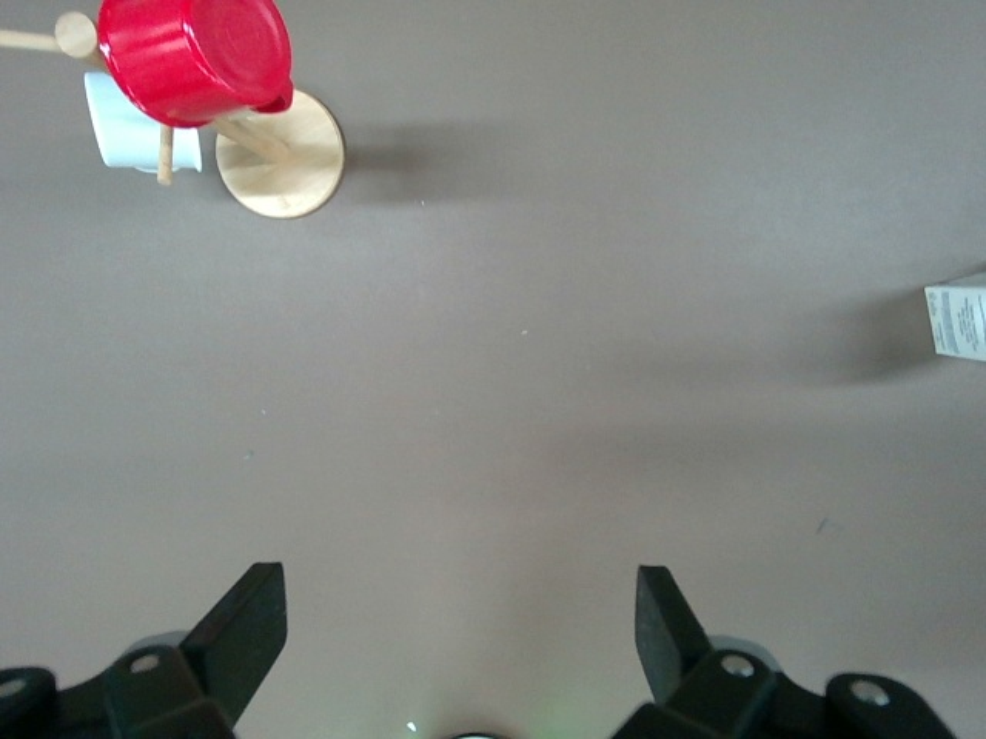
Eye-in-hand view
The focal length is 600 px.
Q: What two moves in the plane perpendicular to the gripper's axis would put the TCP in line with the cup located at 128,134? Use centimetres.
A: 25.4 centimetres left; 21.1 centimetres up.
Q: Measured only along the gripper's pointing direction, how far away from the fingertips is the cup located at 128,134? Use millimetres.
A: Approximately 278 millimetres.
